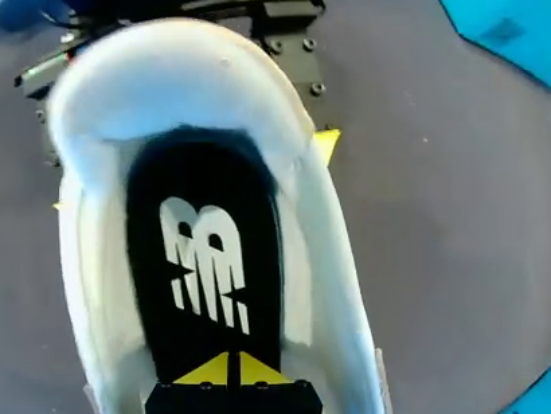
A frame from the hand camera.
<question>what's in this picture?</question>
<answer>a white shoe with a black insole and a white logo inside it, seen from above on a dark grey surface, with bright blue shapes at the right side and black and yellow gripper parts near the shoe.</answer>
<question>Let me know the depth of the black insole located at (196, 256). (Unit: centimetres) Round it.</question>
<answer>10 cm</answer>
